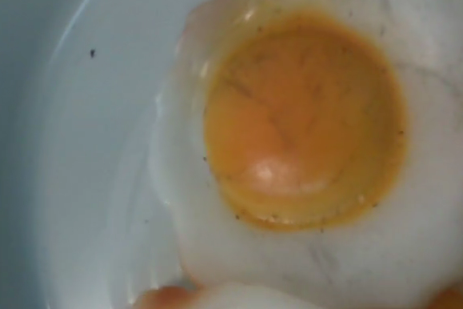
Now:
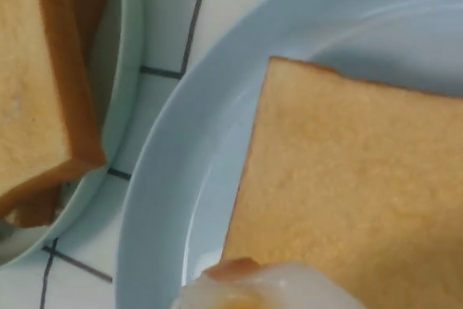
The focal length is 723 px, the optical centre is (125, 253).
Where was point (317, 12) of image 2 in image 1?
out of view
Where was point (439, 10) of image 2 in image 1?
out of view
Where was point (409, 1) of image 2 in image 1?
out of view
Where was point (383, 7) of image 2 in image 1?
out of view
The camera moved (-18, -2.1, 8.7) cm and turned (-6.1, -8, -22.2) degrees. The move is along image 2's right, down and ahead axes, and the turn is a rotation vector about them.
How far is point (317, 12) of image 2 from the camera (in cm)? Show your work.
In image 1: out of view, so can't triangulate
Depth by eye ≈ 22.1 cm
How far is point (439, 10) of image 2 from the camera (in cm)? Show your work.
In image 1: out of view, so can't triangulate
Depth by eye ≈ 20.1 cm
